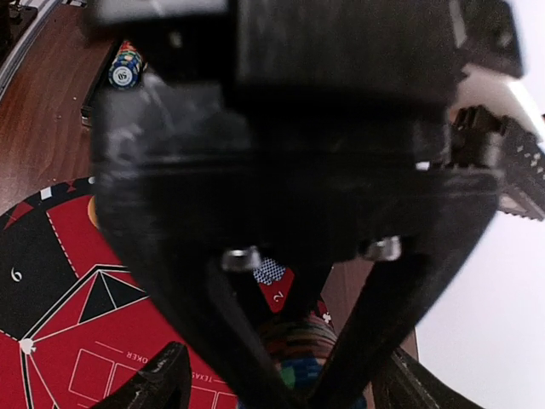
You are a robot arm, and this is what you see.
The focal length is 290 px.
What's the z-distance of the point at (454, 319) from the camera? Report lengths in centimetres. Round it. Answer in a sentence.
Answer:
The estimated depth of the point at (454, 319) from the camera is 44 centimetres.
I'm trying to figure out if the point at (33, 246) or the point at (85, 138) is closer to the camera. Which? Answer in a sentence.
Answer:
For the point at (33, 246) versus the point at (85, 138), closer to the camera is the point at (33, 246).
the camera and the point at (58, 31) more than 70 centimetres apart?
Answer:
No
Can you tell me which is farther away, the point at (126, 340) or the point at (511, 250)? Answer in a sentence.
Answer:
Comparing how far the point at (126, 340) and the point at (511, 250) are from the camera, the farther is the point at (511, 250).
